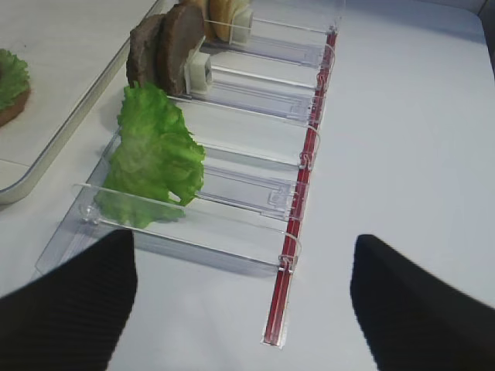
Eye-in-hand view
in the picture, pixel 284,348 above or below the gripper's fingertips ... below
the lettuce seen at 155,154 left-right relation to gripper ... left
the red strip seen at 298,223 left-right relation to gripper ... right
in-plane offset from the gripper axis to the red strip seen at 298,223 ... right: 4.4 centimetres / down: 9.2 centimetres
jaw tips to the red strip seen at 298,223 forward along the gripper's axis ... 18.2 centimetres
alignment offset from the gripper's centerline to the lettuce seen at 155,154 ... left: 7.0 centimetres / down: 2.4 centimetres
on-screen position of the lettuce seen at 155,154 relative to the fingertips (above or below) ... above
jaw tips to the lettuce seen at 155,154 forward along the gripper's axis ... 16.8 centimetres
